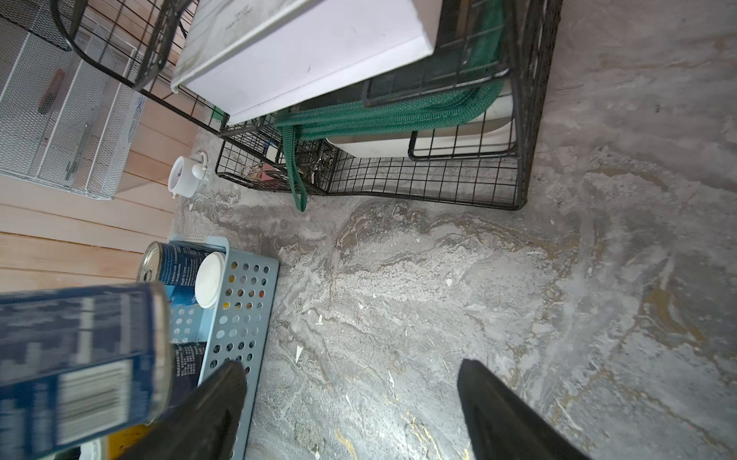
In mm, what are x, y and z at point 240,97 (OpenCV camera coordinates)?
(-76, -82, 174)

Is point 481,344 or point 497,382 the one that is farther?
point 481,344

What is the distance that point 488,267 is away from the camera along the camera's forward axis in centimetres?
20.9

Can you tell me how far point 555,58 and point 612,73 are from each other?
1.64 inches

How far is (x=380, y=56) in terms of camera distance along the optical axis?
0.377ft

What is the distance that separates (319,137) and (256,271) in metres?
0.20

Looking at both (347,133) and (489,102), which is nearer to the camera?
(489,102)

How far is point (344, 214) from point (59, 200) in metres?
0.70

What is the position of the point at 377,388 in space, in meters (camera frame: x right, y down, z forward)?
(0.023, 0.144, 0.244)

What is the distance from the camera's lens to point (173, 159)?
29.23 inches

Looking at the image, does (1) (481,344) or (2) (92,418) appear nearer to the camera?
(2) (92,418)

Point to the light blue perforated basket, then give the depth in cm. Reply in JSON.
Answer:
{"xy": [247, 311], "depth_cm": 32.8}

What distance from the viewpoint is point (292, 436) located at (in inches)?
11.54

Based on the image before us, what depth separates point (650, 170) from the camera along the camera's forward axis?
164 mm

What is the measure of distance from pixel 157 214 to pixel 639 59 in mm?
922

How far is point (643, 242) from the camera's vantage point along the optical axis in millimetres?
159

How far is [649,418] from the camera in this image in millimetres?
144

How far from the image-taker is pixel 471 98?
5.54 inches
